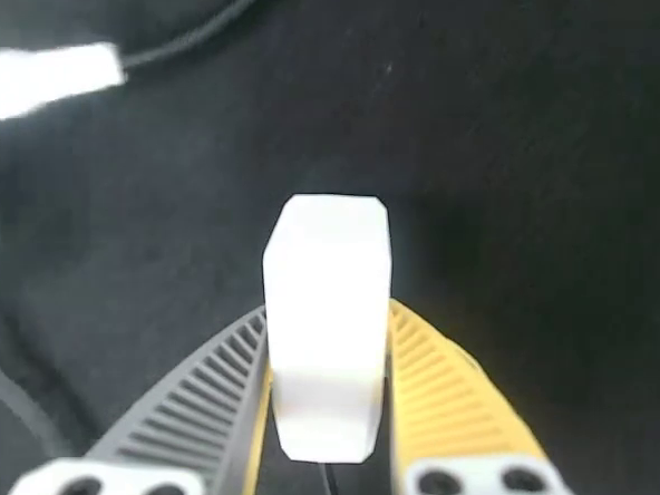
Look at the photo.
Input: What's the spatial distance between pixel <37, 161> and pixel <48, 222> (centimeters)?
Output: About 1.4cm, straight-line.
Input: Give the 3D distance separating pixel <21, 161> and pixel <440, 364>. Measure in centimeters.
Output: Close to 9.8cm.
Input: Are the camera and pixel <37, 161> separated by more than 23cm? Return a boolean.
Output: false
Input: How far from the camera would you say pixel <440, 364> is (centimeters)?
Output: Close to 10.2cm.
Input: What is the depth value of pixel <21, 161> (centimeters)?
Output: Its depth is about 10.9cm.
